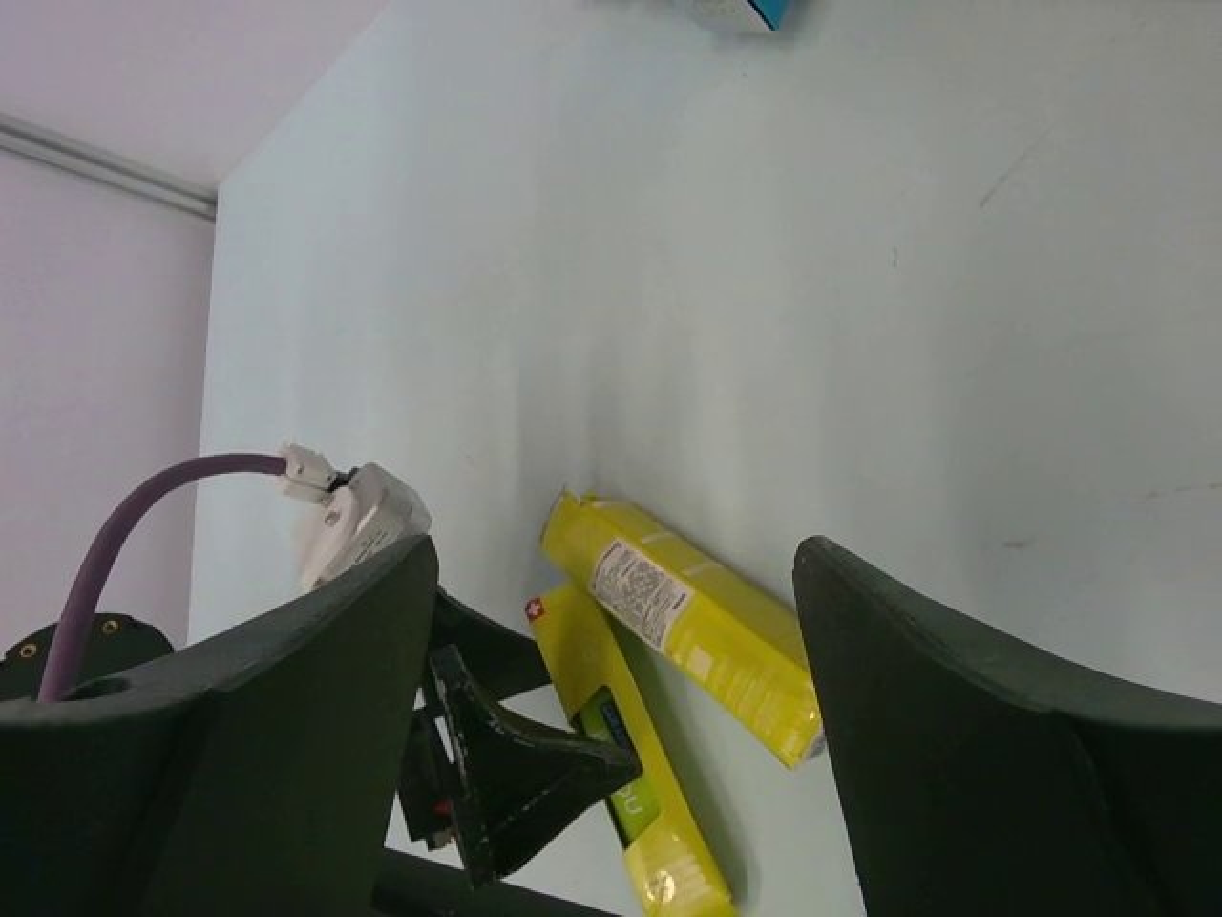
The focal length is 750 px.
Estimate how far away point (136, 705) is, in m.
0.064
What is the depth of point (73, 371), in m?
0.804
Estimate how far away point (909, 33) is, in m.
0.319
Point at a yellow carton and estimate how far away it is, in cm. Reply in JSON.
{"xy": [736, 640], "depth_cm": 30.3}
